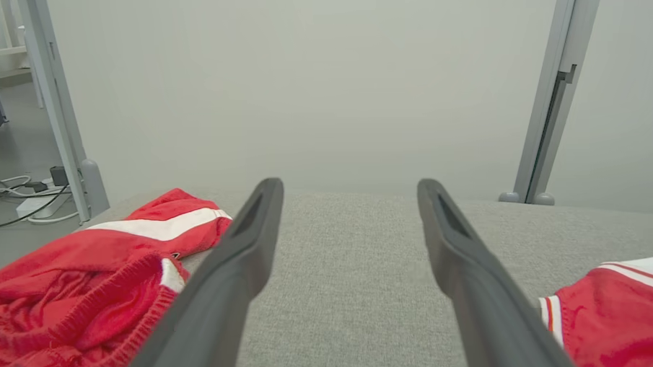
Now determine: pixel x=136, y=60 or pixel x=19, y=97, which is farther from the camera?
[1] pixel x=136, y=60 [2] pixel x=19, y=97
Answer: [2]
the depth at pixel x=557, y=140?
[1] 138 cm [2] 29 cm [3] 300 cm [4] 63 cm
Answer: [4]
Between pixel x=54, y=312 and pixel x=2, y=40, which is further from where the shot was taken?
[1] pixel x=54, y=312 [2] pixel x=2, y=40
Answer: [2]
Compute the depth of pixel x=390, y=38 in camera coordinates.
[1] 62 cm [2] 93 cm
Answer: [1]
